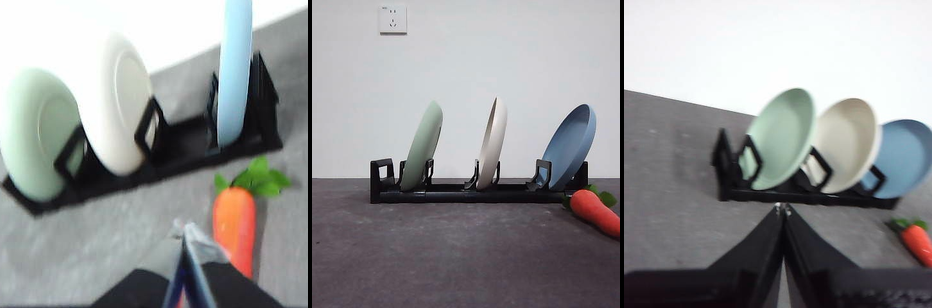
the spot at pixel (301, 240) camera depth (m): 0.33
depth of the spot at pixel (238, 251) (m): 0.33
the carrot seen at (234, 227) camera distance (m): 0.34
